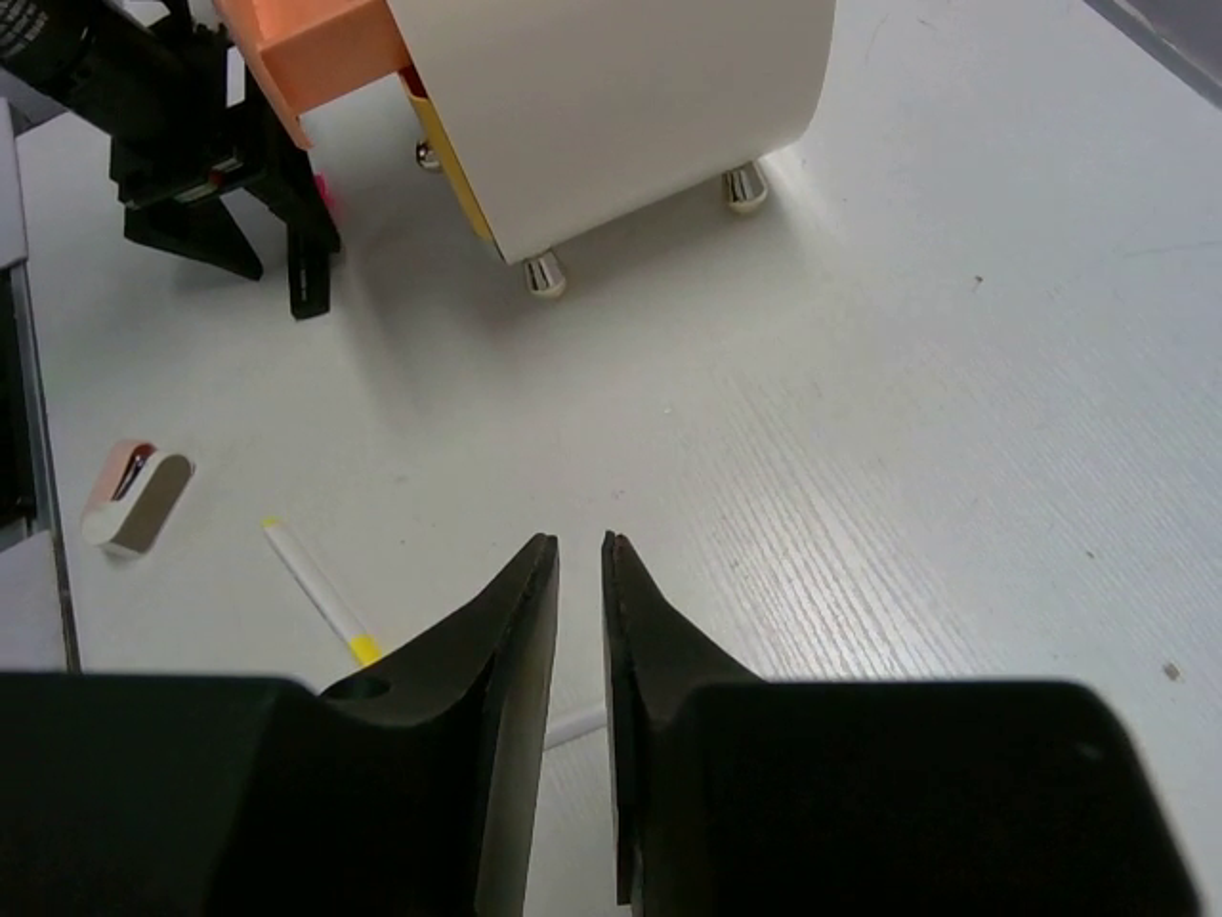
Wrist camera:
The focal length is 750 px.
**Question:** distance from camera to the pen located at <321, 591>?
**Answer:** Roughly 0.396 meters

**Question:** The eraser located at <140, 493>: how wide?
**Answer:** Roughly 0.042 meters

**Question:** The eraser located at <140, 493>: how long?
**Answer:** Roughly 0.062 meters

**Question:** The eraser located at <140, 493> is how far from the pen located at <321, 591>?
**Answer:** Roughly 0.121 meters

